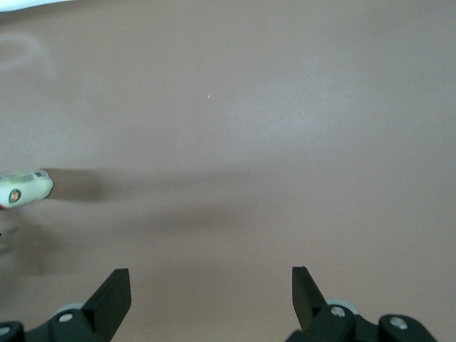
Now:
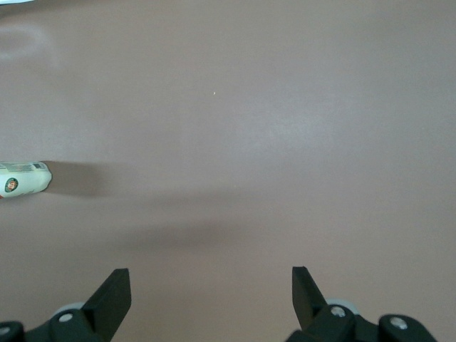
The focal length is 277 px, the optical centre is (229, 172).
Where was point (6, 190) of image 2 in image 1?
[10, 201]
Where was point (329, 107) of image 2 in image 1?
[323, 106]
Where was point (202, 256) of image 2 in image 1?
[203, 255]
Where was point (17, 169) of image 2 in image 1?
[19, 180]
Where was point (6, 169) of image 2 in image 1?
[8, 181]
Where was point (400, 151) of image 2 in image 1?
[393, 148]
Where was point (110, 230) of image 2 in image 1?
[113, 233]
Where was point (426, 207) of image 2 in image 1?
[420, 202]
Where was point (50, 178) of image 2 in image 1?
[51, 185]
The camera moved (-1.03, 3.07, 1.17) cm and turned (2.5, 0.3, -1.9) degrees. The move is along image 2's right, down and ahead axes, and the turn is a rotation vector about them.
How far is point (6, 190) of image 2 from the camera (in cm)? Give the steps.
Same point in image 1: (10, 201)
Lens distortion: small
Corrected for the turn = (10, 201) rotated by (-2.5, -0.3, 1.9) degrees = (5, 206)
Parallax in y = 206 - 190 = 16 px
Pixels from centre = 206 - 172 = 34 px
Depth = (focal length * move down - pixels from centre * move ahead) / parallax = (277 * 3.07 - 34 * 1.17) / 16 = (850.39 - 39.78) / 16 = 810.61 / 16 = 50.7 cm
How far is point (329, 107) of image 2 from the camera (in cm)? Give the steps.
Same point in image 1: (323, 106)
Lens distortion: small
Corrected for the turn = (323, 106) rotated by (-2.5, -0.3, 1.9) degrees = (322, 122)
Parallax in y = 122 - 107 = 15 px
Pixels from centre = 122 - 172 = -50 px
Depth = (focal length * move down - pixels from centre * move ahead) / parallax = (277 * 3.07 - (-50) * 1.17) / 15 = (850.39 - (-58.5)) / 15 = 908.89 / 15 = 60.6 cm
